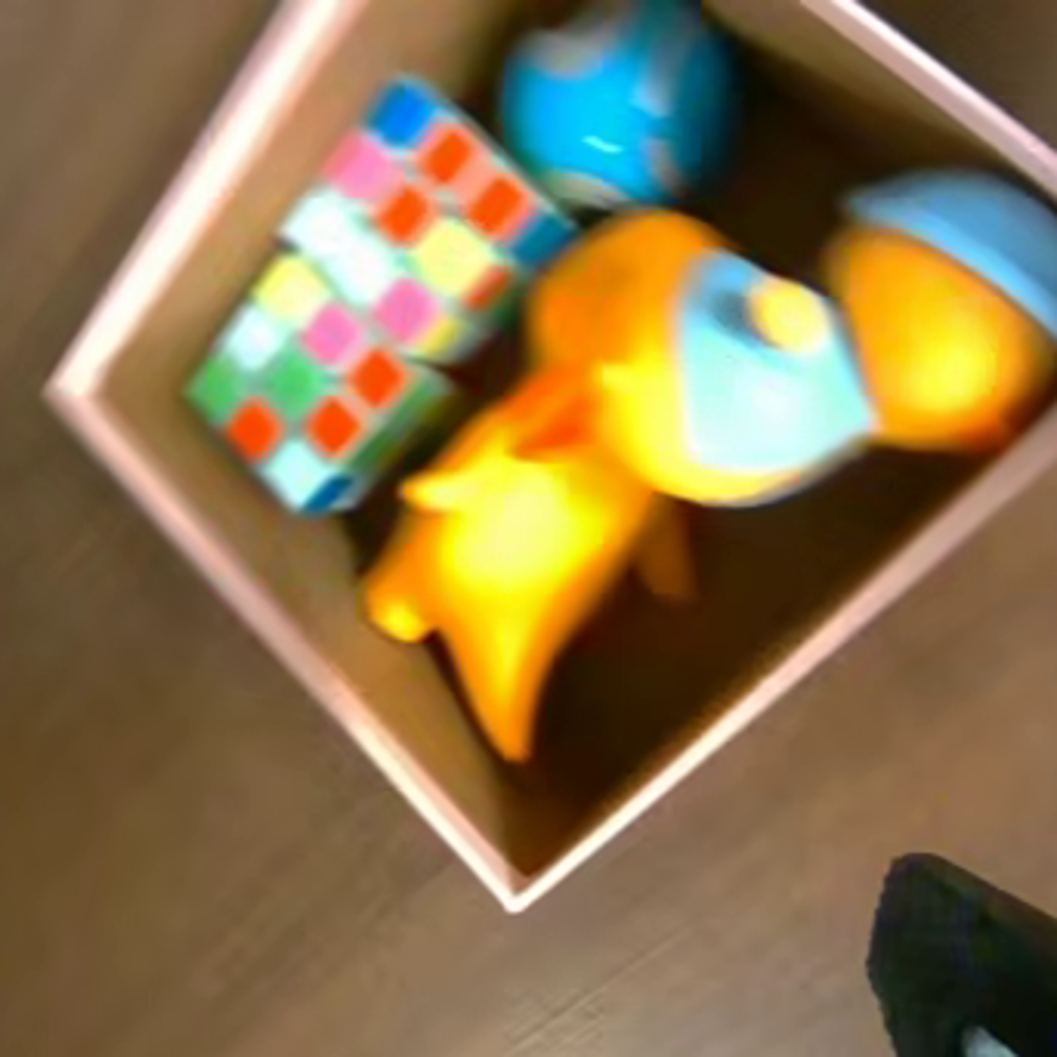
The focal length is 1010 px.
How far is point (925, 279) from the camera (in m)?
0.210
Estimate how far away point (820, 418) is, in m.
0.214
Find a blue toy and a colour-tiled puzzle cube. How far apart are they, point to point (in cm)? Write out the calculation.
Blue toy: at (622, 94), depth ≈ 25.2 cm
Colour-tiled puzzle cube: at (319, 403), depth ≈ 29.7 cm
Difference in the image plane ≈ 10.7 cm
Depth difference = 29.7 − 25.2 = 4.5 cm
Straight-line distance = √(difference in the image plane² + depth difference²) = √(10.7² + 4.5²) = 11.6 cm
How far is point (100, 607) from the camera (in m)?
0.414
